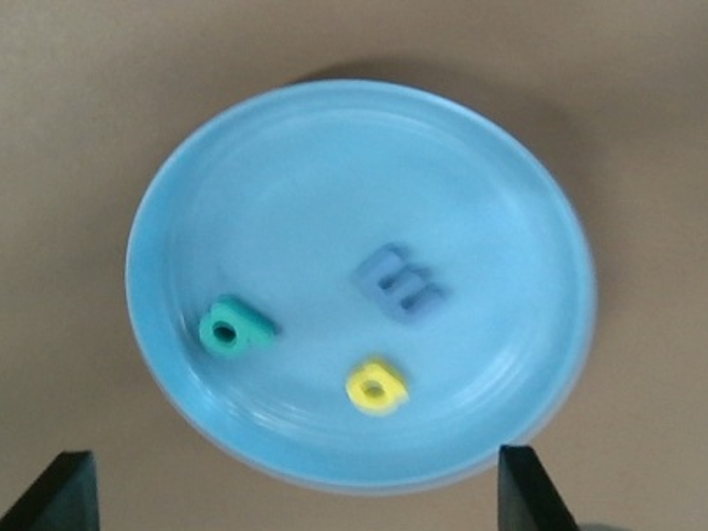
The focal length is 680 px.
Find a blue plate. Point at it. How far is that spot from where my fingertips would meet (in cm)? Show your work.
Where the fingertips would meet: pixel (301, 460), depth: about 16.4 cm
Blue plate: pixel (370, 221), depth: about 29.4 cm
Ahead = object depth - fingertip depth = 29.4 - 16.4 = 13.0 cm
Right of the fingertips: about 2.2 cm
Down from the fingertips: about -5.5 cm
Distance = sqrt(ahead^2 + right^2 + down^2) = sqrt(13.0^2 + 2.2^2 + (-5.5)^2) = 14.3 cm
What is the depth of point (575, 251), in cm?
27.3
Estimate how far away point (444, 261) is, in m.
0.297
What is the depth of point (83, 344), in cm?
33.9
